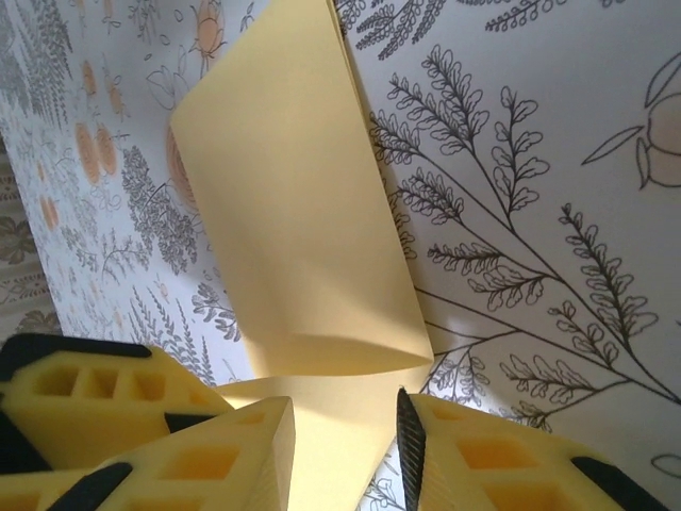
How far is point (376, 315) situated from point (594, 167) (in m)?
0.064

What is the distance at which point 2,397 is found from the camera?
106 millimetres

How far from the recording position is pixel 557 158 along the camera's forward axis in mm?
72

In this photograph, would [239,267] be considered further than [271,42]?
Yes

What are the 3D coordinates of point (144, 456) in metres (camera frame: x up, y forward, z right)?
(-0.031, 0.064, -0.031)

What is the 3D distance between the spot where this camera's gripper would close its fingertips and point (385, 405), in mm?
32

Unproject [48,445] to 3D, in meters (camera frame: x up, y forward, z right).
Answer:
(-0.051, 0.109, -0.079)

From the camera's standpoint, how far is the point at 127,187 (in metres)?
0.234

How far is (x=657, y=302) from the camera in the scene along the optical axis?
6.7cm

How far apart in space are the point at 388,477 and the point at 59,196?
0.380 meters

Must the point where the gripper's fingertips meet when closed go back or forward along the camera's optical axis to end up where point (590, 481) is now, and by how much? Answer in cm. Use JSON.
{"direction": "back", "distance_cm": 3.7}

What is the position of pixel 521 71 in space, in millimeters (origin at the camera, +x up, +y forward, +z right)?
(32, 73, 32)

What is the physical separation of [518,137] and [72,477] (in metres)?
0.123

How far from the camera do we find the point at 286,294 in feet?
0.464

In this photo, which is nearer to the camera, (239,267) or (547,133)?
(547,133)

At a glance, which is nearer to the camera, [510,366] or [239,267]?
[510,366]

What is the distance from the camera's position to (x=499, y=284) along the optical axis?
3.42 inches

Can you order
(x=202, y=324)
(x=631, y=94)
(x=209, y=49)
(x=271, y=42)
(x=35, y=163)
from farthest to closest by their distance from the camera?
(x=35, y=163), (x=202, y=324), (x=209, y=49), (x=271, y=42), (x=631, y=94)

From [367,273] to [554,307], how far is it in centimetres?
4.7

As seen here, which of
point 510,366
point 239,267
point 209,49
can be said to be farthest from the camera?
point 239,267

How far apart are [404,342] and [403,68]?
0.066 meters

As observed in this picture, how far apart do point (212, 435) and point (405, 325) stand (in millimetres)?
55

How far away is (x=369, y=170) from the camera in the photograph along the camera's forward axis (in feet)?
0.339

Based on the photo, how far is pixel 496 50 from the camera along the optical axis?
0.246ft

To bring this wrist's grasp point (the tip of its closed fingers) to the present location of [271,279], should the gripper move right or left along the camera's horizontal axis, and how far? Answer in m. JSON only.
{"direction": "left", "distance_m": 0.026}

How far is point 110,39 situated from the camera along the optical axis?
0.648ft

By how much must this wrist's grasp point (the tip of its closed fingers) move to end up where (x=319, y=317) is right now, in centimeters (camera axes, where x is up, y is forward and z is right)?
(1.6, 3.9, -0.9)
